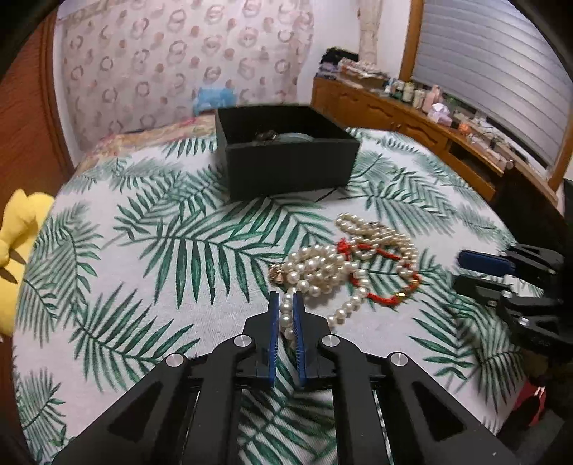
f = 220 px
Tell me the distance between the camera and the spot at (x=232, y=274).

14.8 cm

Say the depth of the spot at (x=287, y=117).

25.9 cm

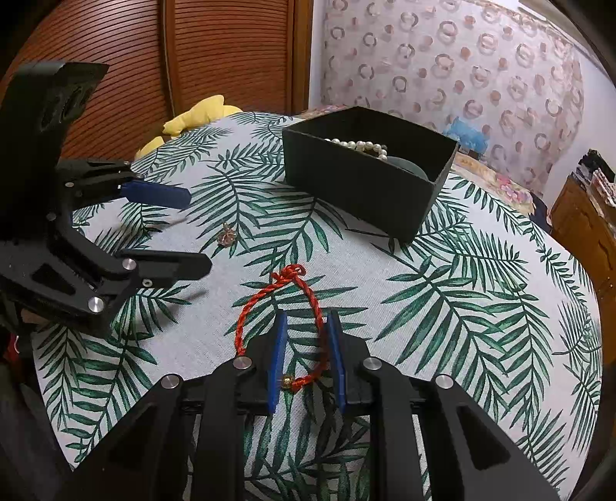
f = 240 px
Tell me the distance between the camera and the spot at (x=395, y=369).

7.4 cm

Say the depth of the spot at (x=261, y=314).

13.3 cm

